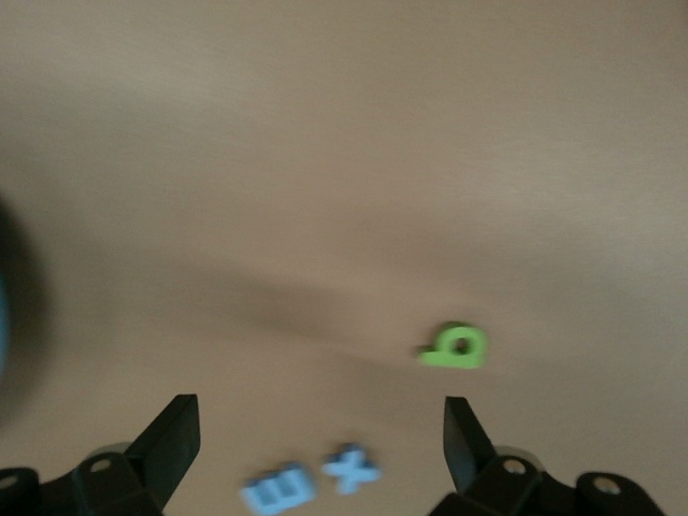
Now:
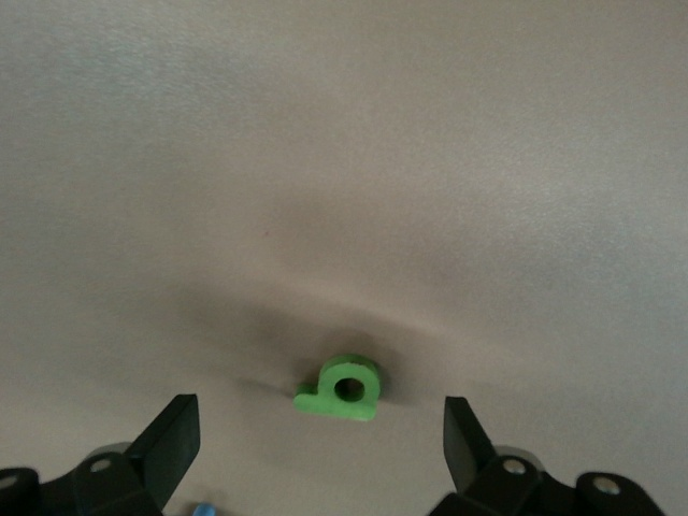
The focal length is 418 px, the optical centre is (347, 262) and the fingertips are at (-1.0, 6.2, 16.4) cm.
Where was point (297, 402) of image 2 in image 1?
[420, 358]
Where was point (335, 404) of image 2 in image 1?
[449, 357]
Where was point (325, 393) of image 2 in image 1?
[441, 350]
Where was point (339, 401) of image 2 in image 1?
[452, 355]
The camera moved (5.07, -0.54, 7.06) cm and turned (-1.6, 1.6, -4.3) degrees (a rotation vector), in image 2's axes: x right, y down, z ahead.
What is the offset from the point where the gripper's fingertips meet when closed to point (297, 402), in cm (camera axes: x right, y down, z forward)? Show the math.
In image 1: (420, 358)
Lens distortion: small
Corrected for the turn = (420, 358) rotated by (1.6, -1.6, 4.3) degrees = (401, 350)
Parallax in x = 401 - 297 = 104 px
Pixels from centre = 401 - 347 = 54 px
Depth = (focal length * move right - pixels from centre * move ahead) / parallax = (418 * 5.07 - 54 * 7.06) / 104 = (2119.26 - 381.24) / 104 = 1738.02 / 104 = 16.7 cm
Right of the camera = (x - centre x) * depth / focal length = (297 - 347) * 16.7 / 418 = -2.0 cm
Down from the camera = (y - centre y) * depth / focal length = (402 - 262) * 16.7 / 418 = 5.6 cm
Offset = (right, down, depth) - fingertips = (-2.0, 5.6, 16.7) - (-1.0, 6.2, 16.4) = (-1.0, -0.6, 0.3) cm
Between the fingers? yes
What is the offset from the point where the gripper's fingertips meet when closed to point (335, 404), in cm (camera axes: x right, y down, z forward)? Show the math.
In image 1: (449, 357)
Lens distortion: small
Corrected for the turn = (449, 357) rotated by (1.6, -1.6, 4.3) degrees = (429, 351)
Parallax in x = 429 - 335 = 94 px
Pixels from centre = 429 - 347 = 82 px
Depth = (focal length * move right - pixels from centre * move ahead) / parallax = (418 * 5.07 - 82 * 7.06) / 94 = (2119.26 - 578.92) / 94 = 1540.34 / 94 = 16.4 cm
Right of the camera = (x - centre x) * depth / focal length = (335 - 347) * 16.4 / 418 = -0.5 cm
Down from the camera = (y - centre y) * depth / focal length = (404 - 262) * 16.4 / 418 = 5.6 cm
Offset = (right, down, depth) - fingertips = (-0.5, 5.6, 16.4) - (-1.0, 6.2, 16.4) = (0.5, -0.6, 0.0) cm
Between the fingers? yes
